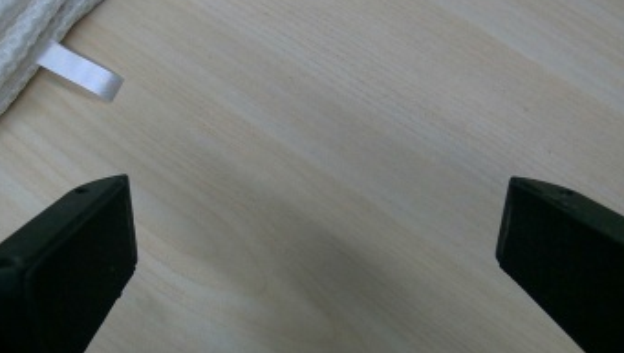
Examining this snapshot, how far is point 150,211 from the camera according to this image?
146 millimetres

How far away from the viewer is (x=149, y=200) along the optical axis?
14.6cm

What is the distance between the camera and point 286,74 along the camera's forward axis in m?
0.154

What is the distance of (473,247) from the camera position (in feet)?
0.491

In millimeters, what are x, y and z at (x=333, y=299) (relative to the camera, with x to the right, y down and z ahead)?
(8, 44, 146)

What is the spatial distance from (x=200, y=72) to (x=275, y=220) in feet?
0.212

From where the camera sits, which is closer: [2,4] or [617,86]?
[2,4]

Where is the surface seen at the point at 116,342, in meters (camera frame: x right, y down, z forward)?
(-0.071, 0.061, 0.140)

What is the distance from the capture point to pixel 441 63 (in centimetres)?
15.7

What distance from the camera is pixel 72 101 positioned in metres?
0.149

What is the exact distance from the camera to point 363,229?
0.488 feet

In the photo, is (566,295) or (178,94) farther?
(178,94)

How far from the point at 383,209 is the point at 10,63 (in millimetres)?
149

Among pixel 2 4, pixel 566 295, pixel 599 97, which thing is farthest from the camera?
pixel 599 97

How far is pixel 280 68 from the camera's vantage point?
0.505ft

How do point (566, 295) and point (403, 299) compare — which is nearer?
point (566, 295)

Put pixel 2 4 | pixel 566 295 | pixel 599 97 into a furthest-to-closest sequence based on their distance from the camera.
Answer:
pixel 599 97 > pixel 2 4 > pixel 566 295

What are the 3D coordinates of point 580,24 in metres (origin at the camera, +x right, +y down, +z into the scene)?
(0.104, -0.059, 0.161)

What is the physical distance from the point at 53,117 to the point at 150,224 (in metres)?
0.058

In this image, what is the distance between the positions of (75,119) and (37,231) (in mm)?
101

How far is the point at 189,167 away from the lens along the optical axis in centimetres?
14.8

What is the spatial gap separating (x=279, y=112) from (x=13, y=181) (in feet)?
0.349

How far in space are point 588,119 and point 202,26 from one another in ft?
0.500
